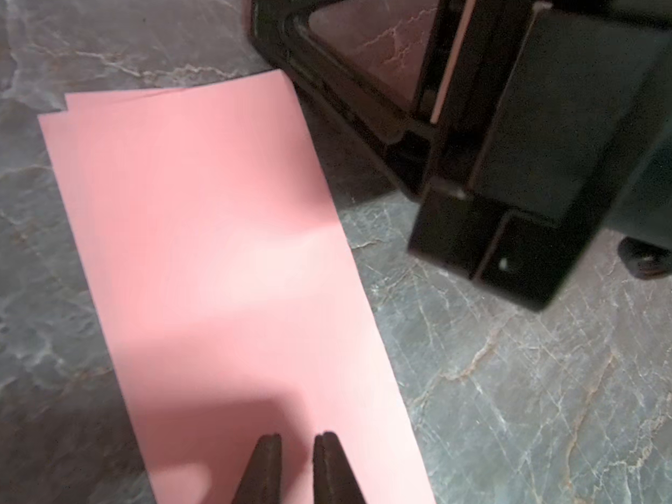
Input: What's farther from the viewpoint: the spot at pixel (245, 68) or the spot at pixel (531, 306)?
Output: the spot at pixel (245, 68)
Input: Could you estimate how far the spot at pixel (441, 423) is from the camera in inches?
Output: about 5.1 in
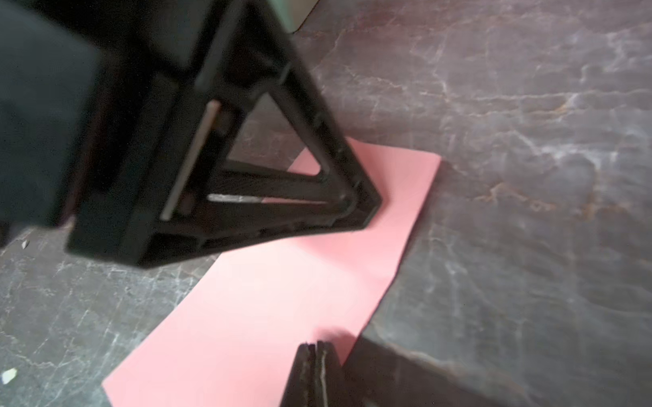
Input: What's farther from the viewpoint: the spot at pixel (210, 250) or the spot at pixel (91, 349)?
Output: the spot at pixel (91, 349)
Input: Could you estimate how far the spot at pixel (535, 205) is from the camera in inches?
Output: about 4.3 in
